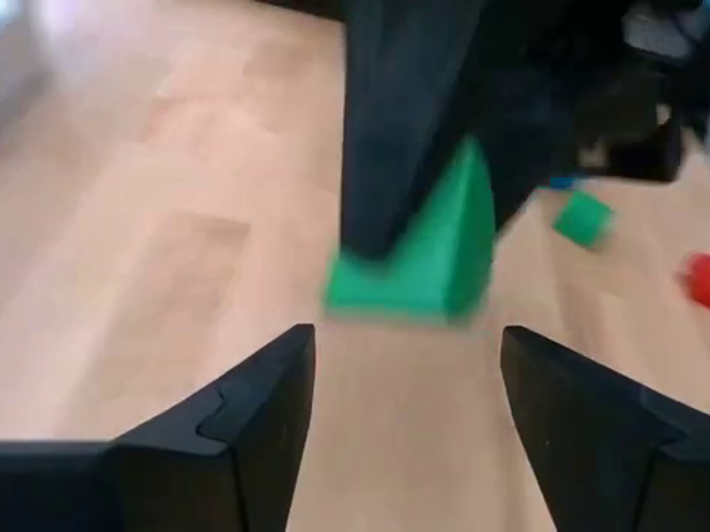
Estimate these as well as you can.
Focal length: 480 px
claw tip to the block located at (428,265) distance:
1.0 inches.
